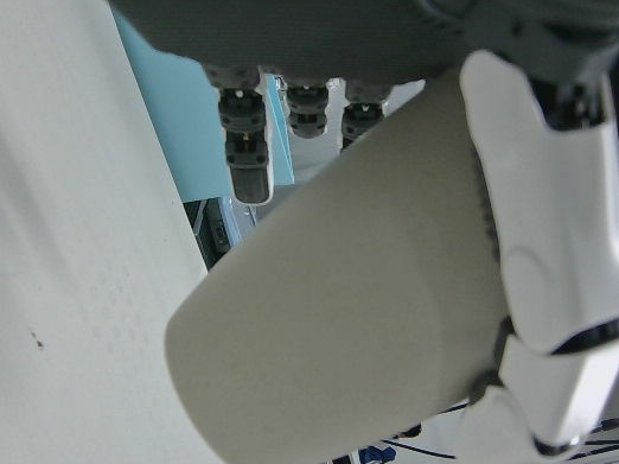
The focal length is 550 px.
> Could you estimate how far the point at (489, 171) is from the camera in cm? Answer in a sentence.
The camera is 8.2 centimetres from the point at (489, 171).
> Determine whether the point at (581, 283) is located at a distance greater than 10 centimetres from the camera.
No
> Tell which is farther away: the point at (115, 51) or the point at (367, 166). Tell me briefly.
Probably the point at (115, 51).
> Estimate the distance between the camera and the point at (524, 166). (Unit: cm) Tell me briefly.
Depth: 7.6 centimetres.
